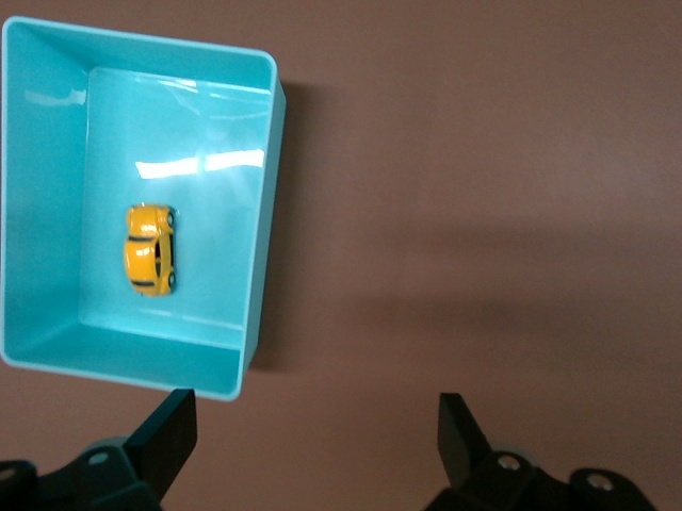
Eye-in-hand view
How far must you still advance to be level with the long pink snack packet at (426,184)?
not in the image
